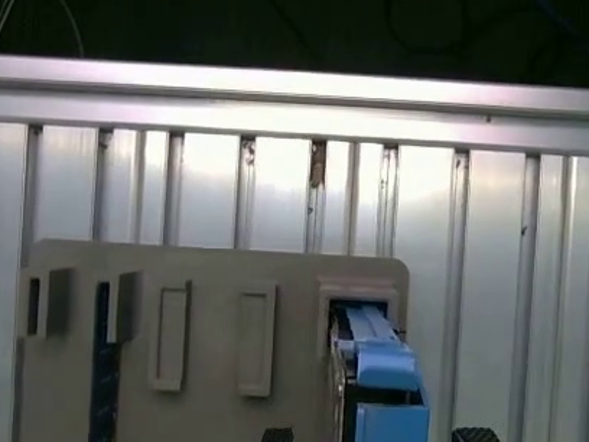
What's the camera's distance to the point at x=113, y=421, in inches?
12.4 in
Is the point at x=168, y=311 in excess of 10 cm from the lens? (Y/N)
Y
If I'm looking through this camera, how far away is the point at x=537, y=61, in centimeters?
110.5 cm
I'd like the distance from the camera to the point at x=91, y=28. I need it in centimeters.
118.2 cm
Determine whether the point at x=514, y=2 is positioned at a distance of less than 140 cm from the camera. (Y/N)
Y
